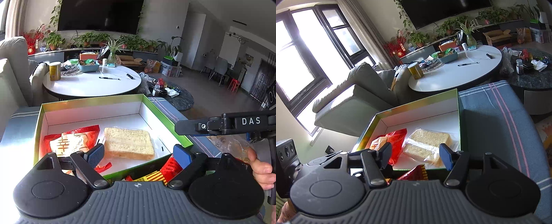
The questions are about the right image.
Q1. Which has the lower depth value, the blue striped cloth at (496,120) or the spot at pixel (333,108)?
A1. Of the spot at pixel (333,108) and the blue striped cloth at (496,120), the one nearer the lens is the blue striped cloth at (496,120).

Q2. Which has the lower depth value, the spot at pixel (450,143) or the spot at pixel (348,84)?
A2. Of the spot at pixel (348,84) and the spot at pixel (450,143), the one nearer the lens is the spot at pixel (450,143).

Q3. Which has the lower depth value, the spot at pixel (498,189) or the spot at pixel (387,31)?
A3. Of the spot at pixel (387,31) and the spot at pixel (498,189), the one nearer the lens is the spot at pixel (498,189).

